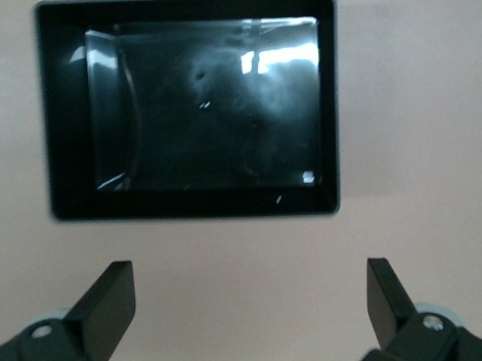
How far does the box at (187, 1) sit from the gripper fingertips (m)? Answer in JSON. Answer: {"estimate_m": 0.350}
